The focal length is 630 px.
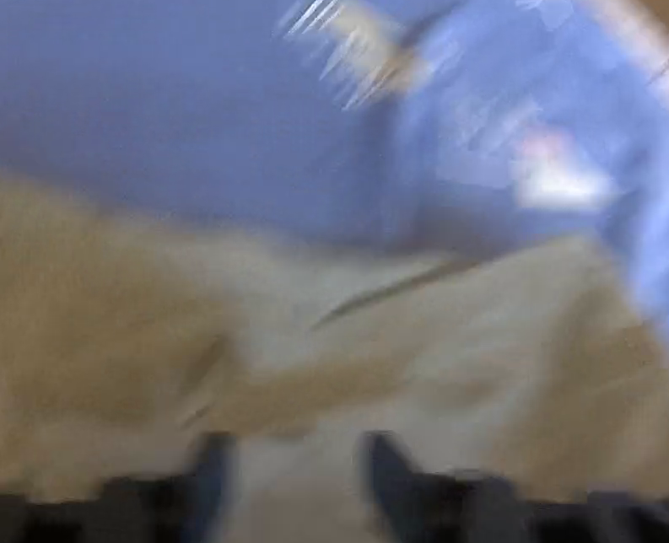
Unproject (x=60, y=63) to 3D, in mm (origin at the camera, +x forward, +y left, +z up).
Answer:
(300, 145, 113)

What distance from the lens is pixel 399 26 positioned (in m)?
0.447

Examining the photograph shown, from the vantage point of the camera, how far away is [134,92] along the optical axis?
307mm

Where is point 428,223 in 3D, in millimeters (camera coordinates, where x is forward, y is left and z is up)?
(327, -50, 25)

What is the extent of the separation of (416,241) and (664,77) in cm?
51.1

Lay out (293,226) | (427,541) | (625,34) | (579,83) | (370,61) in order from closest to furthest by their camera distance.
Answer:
(427,541) < (293,226) < (370,61) < (579,83) < (625,34)

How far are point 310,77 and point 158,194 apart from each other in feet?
0.465

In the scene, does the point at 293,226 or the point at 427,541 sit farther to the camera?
the point at 293,226

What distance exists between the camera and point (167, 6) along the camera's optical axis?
36.2cm

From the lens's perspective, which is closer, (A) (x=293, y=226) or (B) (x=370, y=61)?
(A) (x=293, y=226)

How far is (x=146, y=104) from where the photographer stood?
30.5 cm

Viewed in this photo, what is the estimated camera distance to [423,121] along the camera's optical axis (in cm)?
38.1

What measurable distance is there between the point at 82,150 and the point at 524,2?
1.607ft

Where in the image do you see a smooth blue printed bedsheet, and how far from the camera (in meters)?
[139,59], 0.324 meters

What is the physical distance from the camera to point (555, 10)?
0.601 m

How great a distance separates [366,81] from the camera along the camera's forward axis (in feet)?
1.264

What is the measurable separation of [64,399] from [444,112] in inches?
11.81

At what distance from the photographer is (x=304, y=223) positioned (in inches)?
11.63
